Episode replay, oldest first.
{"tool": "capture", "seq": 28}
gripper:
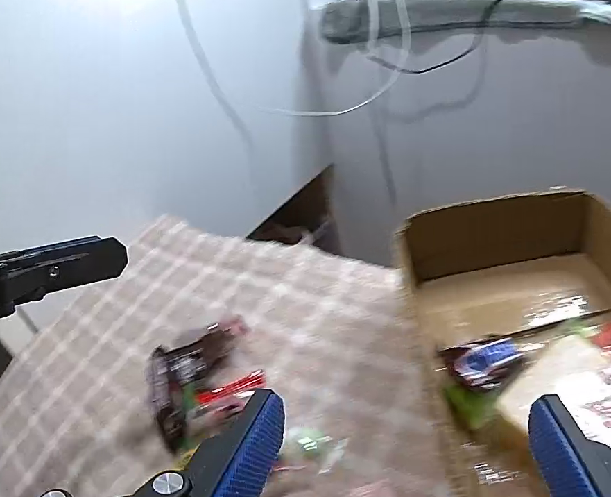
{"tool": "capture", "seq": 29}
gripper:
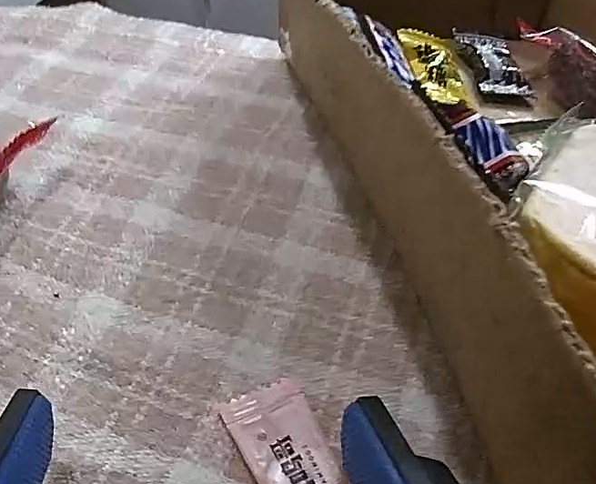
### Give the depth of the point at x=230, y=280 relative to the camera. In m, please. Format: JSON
{"estimate_m": 0.167}

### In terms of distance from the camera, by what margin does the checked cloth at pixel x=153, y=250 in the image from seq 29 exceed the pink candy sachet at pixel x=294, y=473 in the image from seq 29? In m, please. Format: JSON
{"estimate_m": 0.045}

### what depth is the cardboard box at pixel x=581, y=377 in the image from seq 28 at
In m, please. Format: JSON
{"estimate_m": 0.188}

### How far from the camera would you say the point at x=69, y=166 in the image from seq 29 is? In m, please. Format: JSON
{"estimate_m": 0.194}

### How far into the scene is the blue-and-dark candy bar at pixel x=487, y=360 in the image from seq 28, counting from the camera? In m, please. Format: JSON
{"estimate_m": 0.213}

